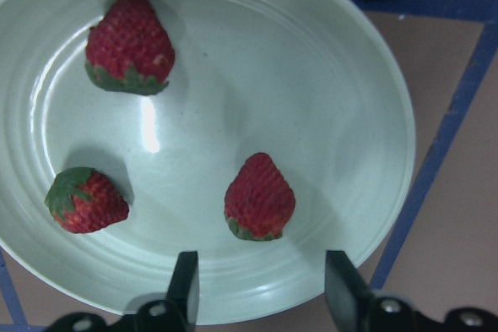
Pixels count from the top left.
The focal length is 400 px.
Gripper pointing at the small red strawberry at <258, 199> with under 5 cm of offset from its axis? (Y/N)
Y
State the distance between the gripper fingertips and the plate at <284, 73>. Round it.
8 cm
